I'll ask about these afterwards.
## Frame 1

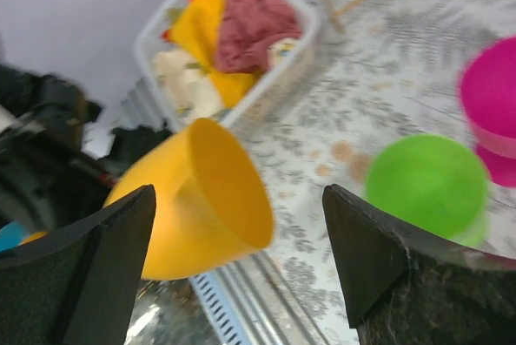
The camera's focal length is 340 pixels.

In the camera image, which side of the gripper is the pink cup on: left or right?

Right

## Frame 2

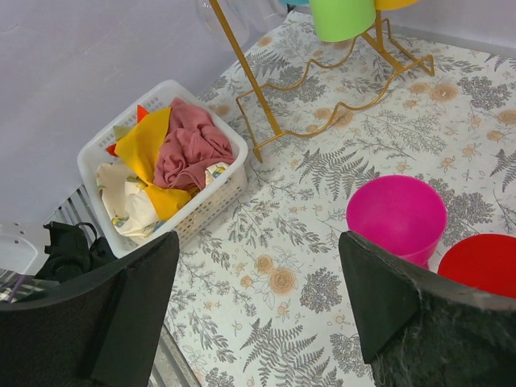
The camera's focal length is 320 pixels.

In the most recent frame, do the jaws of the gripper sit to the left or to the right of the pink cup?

Left

